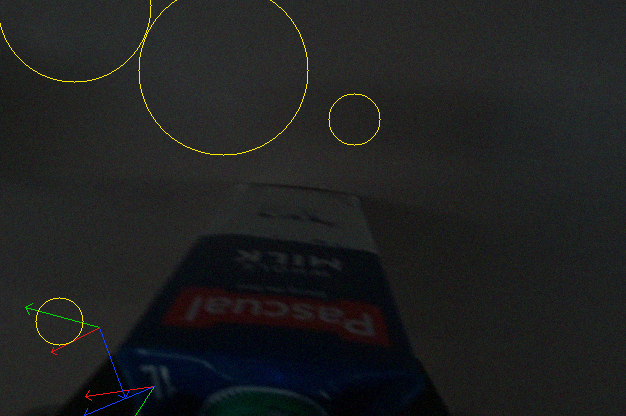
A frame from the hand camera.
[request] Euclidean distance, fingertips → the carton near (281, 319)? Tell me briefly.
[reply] Roughly 2.2 inches.
